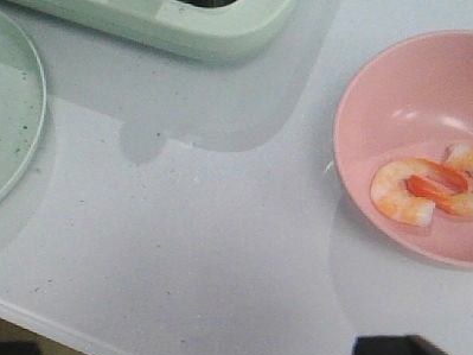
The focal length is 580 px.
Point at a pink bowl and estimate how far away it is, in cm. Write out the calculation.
Location: (440, 89)
Opposite edges: (451, 31), (451, 262)
Size in the image = 262 - 31 = 231 px
True size ≈ 12.8 cm
Depth = focal length * true size / size in the image = 580 * 12.8 / 231 = 32.1 cm
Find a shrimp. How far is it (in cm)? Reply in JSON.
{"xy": [392, 198], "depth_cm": 33.9}
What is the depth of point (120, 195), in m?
0.374
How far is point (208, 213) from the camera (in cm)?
36.6
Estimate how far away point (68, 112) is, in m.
0.397
